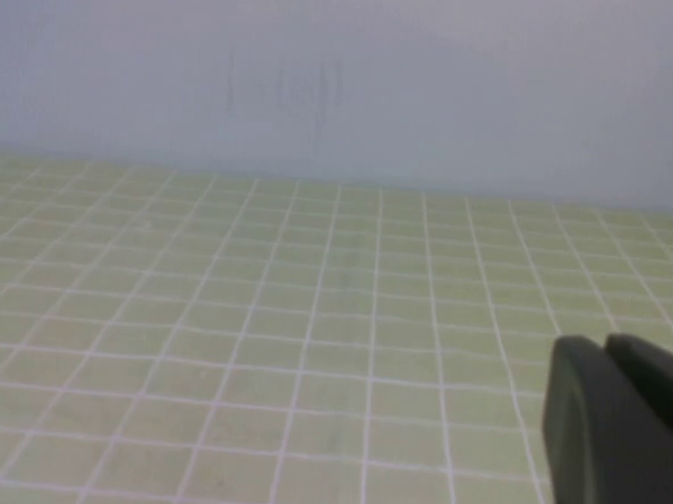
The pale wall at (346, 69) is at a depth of 73.3 centimeters.
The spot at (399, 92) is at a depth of 74.1 centimeters.
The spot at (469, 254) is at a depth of 67.5 centimeters.
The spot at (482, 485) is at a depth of 40.1 centimeters.
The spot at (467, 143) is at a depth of 76.3 centimeters.
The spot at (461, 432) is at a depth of 44.1 centimeters.
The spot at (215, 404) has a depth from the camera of 44.2 centimeters.
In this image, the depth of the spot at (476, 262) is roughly 66.1 centimeters.
